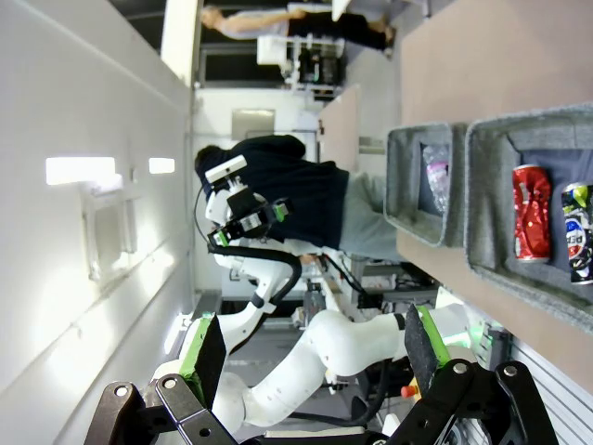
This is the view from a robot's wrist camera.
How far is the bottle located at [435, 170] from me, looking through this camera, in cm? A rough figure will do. 62 centimetres.
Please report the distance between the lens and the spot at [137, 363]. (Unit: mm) 3125 millimetres.
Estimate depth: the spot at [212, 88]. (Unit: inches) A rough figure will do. 234 inches.
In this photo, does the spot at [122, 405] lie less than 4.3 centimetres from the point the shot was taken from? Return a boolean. False
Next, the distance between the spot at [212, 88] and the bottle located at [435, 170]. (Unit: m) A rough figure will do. 6.13 metres.
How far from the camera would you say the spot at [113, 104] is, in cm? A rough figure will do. 277 centimetres.
